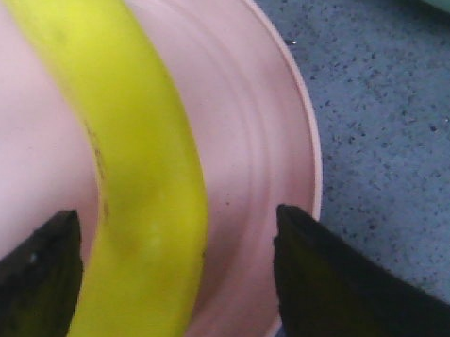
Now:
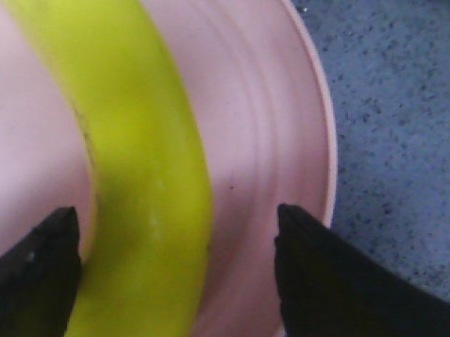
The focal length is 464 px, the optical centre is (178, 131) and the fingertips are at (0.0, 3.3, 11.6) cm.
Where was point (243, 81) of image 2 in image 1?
[238, 106]
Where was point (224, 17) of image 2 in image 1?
[220, 48]
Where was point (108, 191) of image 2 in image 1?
[114, 201]
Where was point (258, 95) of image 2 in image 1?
[252, 119]
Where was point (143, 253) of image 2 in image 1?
[144, 258]
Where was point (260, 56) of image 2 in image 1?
[253, 83]
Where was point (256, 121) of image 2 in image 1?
[249, 142]
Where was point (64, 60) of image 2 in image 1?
[79, 86]
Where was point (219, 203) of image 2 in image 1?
[215, 215]
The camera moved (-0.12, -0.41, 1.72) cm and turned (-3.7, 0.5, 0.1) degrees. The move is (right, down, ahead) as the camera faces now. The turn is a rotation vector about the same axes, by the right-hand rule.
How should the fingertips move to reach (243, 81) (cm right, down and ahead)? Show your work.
Match in image 1: (238, 106)
Lens distortion: small
Without the rotation = (238, 106) rotated by (3.7, -0.5, -0.1) degrees = (234, 76)
Disparity in x = 234 - 243 = -9 px, too small to triangulate
Estimated depth ≈ 17.1 cm
Right of the camera = (x - centre x) × depth / focal length = (243 - 178) × 17.1 / 464 = 2.4 cm
Down from the camera = (y - centre y) × depth / focal length = (81 - 131) × 17.1 / 464 = -1.8 cm
From the fingertips = (right, down, depth) - fingertips = (2.4, -1.8, 17.1) - (0.0, 3.3, 11.6) = (2.4, -5.1, 5.5) cm
Would the fingertips close on that exact spot? no
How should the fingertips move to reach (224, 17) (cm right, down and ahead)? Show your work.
Match in image 1: (220, 48)
Lens distortion: small
Without the rotation = (220, 48) rotated by (3.7, -0.5, -0.1) degrees = (216, 17)
Disparity in x = 216 - 224 = -8 px, too small to triangulate
Estimated depth ≈ 17.5 cm
Right of the camera = (x - centre x) × depth / focal length = (224 - 178) × 17.5 / 464 = 1.7 cm
Down from the camera = (y - centre y) × depth / focal length = (17 - 131) × 17.5 / 464 = -4.3 cm
From the fingertips = (right, down, depth) - fingertips = (1.7, -4.3, 17.5) - (0.0, 3.3, 11.6) = (1.7, -7.6, 5.9) cm
Would the fingertips close on that exact spot? no
